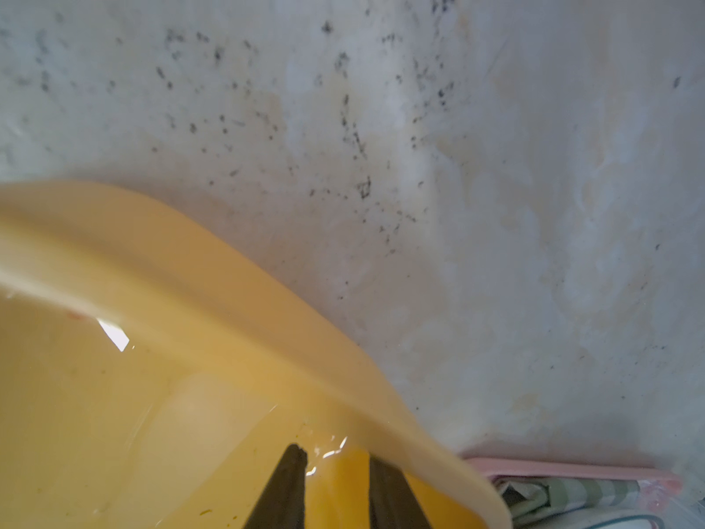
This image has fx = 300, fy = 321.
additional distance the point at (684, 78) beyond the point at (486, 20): 32mm
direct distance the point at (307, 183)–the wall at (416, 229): 43mm
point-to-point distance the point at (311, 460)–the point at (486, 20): 144mm
